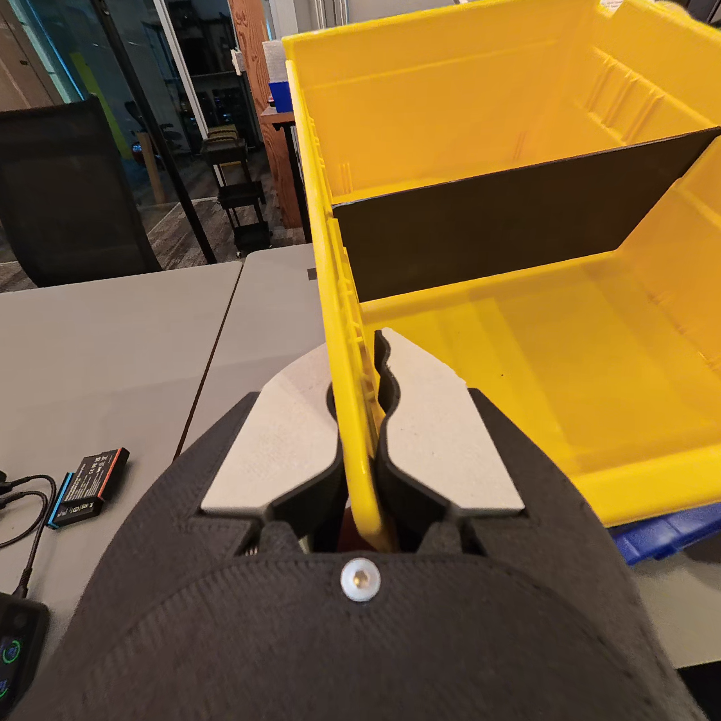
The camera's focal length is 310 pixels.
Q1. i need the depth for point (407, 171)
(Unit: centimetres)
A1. 26.7 centimetres

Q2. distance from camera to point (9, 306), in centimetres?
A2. 66.2 centimetres

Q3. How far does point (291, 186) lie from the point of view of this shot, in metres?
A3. 2.578 metres

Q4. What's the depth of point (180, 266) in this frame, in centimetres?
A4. 240.9 centimetres

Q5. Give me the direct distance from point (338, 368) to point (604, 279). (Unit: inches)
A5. 8.3 inches

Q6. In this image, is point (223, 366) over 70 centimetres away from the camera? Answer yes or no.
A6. no

